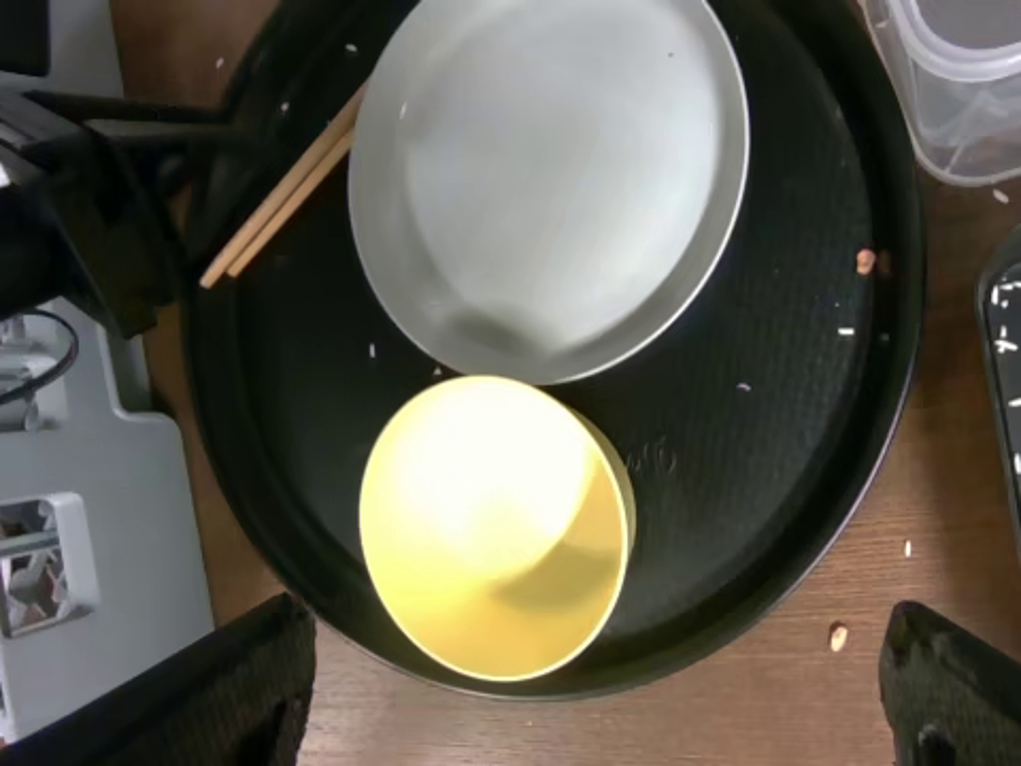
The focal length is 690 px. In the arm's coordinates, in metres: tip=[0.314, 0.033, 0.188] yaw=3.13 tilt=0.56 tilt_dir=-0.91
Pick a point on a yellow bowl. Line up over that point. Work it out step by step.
Yellow bowl: pixel (494, 530)
Where the gripper would land: (772, 468)
Gap right in the image ≈ -0.121 m
Gap up in the image ≈ -0.033 m
Image right, in the arm's axes = (cos(yaw), sin(yaw)) = (cos(3.13), sin(3.13)) = (-1.000, 0.012)
Image up, in the arm's axes = (-sin(yaw), cos(yaw)) = (-0.012, -1.000)
Move = gap right × image right + gap up × image up = -0.121 × (-1.000, 0.012) + (-0.033) × (-0.012, -1.000) = (0.121, 0.032) m
New position = tip + move = (0.314, 0.033) + (0.121, 0.032) = (0.435, 0.065) m
Length of the move = √(0.121² + 0.032²) = 0.125 m
Already lined up (within 0.02 m)? 0.125 ≥ 0.02, so no
